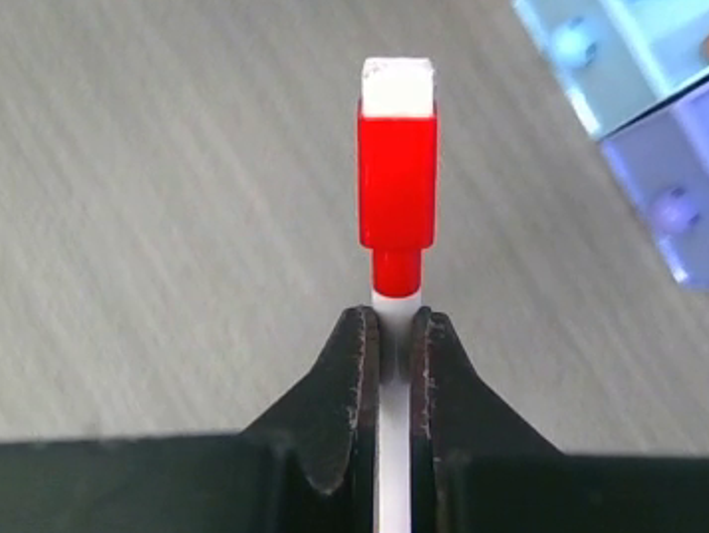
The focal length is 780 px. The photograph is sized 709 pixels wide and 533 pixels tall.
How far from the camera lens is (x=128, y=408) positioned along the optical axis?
32.3cm

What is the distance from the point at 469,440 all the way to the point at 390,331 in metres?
0.058

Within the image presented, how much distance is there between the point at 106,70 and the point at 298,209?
0.325 ft

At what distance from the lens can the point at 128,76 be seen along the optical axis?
1.080 ft

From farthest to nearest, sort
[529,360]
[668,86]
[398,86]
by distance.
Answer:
1. [529,360]
2. [668,86]
3. [398,86]

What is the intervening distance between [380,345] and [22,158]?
0.241 metres

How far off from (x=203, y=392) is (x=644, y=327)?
185 mm

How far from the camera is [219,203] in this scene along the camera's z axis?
1.070ft

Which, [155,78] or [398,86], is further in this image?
[155,78]

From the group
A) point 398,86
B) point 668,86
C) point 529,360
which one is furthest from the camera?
point 529,360

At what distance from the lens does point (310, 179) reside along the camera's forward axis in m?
0.326

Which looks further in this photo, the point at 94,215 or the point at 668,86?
the point at 94,215

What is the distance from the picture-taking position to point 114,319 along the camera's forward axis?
0.324m

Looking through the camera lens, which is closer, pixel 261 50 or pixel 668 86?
pixel 668 86

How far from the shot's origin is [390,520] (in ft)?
0.536

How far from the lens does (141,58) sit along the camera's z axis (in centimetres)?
32.9

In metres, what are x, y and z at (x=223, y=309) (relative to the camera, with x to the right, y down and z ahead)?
(-0.053, 0.017, 0.324)

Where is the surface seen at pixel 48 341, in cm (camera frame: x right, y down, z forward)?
(-12.3, 3.0, 32.4)

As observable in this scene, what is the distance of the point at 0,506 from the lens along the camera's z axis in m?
0.034

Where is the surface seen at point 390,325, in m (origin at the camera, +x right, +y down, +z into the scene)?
(0.007, 0.011, 0.142)

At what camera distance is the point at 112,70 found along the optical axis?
329 millimetres

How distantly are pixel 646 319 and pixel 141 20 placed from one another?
0.812 feet

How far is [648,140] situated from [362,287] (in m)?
0.127
